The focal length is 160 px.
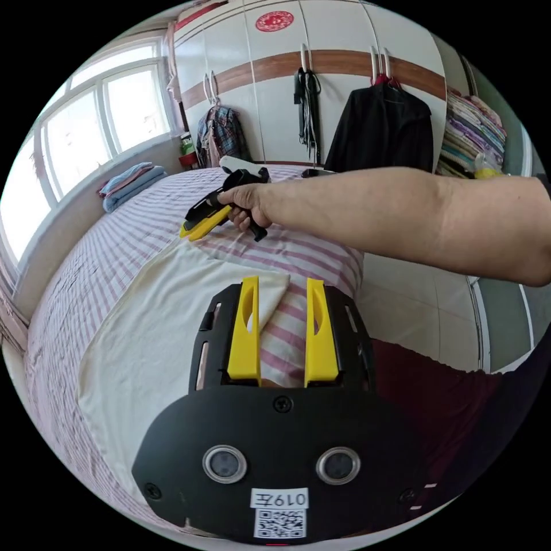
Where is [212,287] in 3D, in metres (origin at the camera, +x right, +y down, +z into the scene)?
(-0.183, 0.023, 0.432)

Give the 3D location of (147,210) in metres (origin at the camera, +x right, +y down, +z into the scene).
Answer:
(-1.101, -0.573, 1.022)

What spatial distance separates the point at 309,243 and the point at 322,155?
2135 mm

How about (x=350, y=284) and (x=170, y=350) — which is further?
(x=350, y=284)

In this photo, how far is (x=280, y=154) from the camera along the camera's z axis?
2.063 m

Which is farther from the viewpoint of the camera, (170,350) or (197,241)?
(197,241)

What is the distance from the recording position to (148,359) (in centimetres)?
32.0

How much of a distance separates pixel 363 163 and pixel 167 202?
205.4 centimetres

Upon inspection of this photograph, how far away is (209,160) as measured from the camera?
212.9 cm

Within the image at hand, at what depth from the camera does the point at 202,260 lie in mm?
500

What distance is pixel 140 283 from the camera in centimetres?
47.4

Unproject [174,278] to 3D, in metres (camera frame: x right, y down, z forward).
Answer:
(-0.343, -0.001, 0.475)

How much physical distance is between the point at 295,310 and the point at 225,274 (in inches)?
8.78

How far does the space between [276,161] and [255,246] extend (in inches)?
95.52

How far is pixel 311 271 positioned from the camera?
0.438 meters

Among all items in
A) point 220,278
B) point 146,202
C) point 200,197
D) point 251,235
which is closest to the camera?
point 220,278

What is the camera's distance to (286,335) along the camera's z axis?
13.11 inches

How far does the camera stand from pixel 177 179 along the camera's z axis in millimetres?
1438

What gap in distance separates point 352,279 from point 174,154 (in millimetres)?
4047

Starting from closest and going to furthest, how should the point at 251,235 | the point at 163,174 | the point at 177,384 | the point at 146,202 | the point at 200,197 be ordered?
1. the point at 177,384
2. the point at 251,235
3. the point at 200,197
4. the point at 146,202
5. the point at 163,174

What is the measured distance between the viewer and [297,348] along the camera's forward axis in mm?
319

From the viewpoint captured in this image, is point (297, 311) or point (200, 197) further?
point (200, 197)

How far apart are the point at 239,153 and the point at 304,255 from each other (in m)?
2.535
